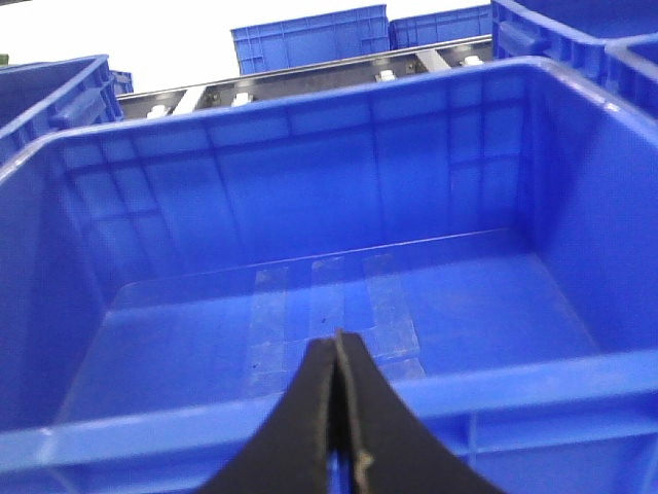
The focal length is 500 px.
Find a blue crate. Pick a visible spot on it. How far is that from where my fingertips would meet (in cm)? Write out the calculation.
Where the fingertips would meet: at (336, 373), depth ≈ 11.7 cm
Blue crate: at (351, 33), depth ≈ 119.7 cm
Forward = object depth - fingertip depth = 119.7 - 11.7 = 108.0 cm
Right of the fingertips ≈ 4.2 cm
Down from the fingertips ≈ -51.2 cm
Straight-line distance = sqrt(forward^2 + right^2 + down^2) = sqrt(108.0^2 + 4.2^2 + (-51.2)^2) = 119.6 cm
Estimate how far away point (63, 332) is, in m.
0.395
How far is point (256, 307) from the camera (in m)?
0.439
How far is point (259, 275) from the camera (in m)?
0.474
